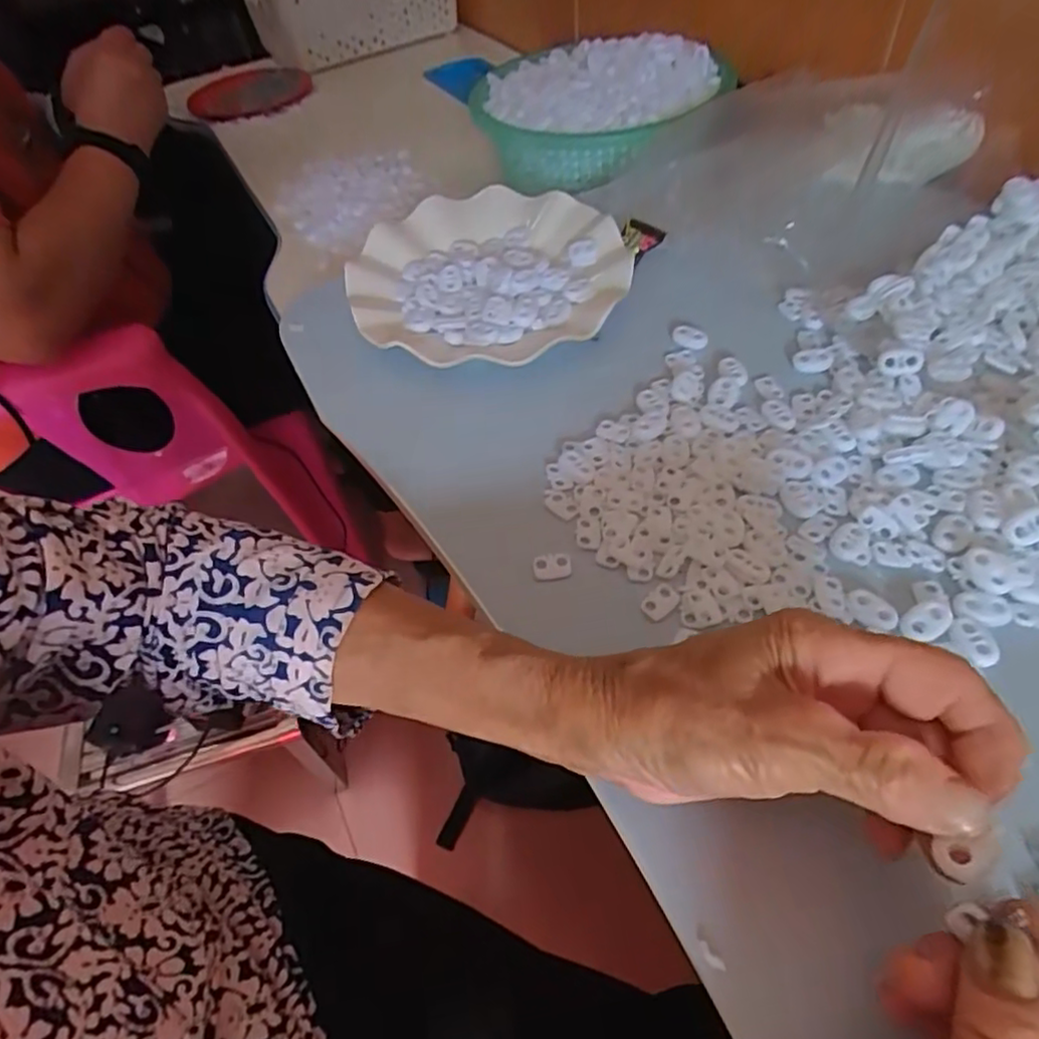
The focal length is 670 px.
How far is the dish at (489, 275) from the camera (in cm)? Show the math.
Endpoints: (344, 277), (634, 270)
Actual span ≈ 19.4 cm
Apparent span = √((634 − 344)² + (277 − 270)²) = 290 px
Depth = focal length × actual span / apparent span = 670 × 19.4 / 290 = 44.8 cm
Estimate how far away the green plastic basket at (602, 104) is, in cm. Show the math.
Endpoints: (504, 179), (728, 65)
Actual span ≈ 22.8 cm
Apparent span = √((728 − 504)² + (179 − 65)²) = 251 px
Depth = focal length × actual span / apparent span = 670 × 22.8 / 251 = 60.9 cm
